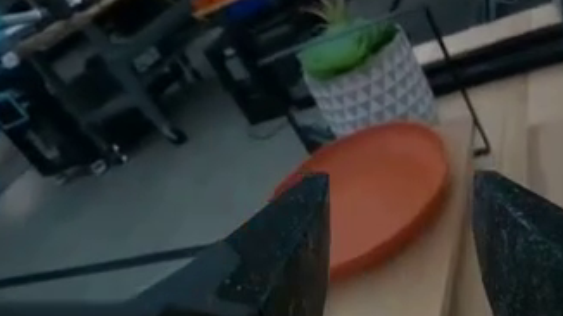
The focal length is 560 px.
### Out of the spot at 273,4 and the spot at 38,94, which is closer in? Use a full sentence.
The spot at 273,4 and the spot at 38,94 differ in depth, and the closer of them is the spot at 273,4.

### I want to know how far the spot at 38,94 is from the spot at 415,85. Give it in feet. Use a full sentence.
The spot at 38,94 and the spot at 415,85 sit about 12.4 feet from each other.

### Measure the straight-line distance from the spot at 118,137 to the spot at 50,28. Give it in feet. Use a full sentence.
The distance from the spot at 118,137 to the spot at 50,28 is 2.9 feet.

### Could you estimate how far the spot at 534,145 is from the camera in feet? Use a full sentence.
From the lens, the spot at 534,145 is about 1.7 feet away.

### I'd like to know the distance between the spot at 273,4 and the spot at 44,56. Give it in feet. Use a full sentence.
distance from the spot at 273,4 to the spot at 44,56 is roughly 5.4 feet

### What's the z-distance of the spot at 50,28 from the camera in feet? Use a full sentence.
In camera coordinates, the spot at 50,28 has a depth of 12.0 feet.

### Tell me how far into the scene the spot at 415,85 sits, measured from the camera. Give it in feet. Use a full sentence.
Seen from the camera, the spot at 415,85 lies at a depth of 2.0 feet.

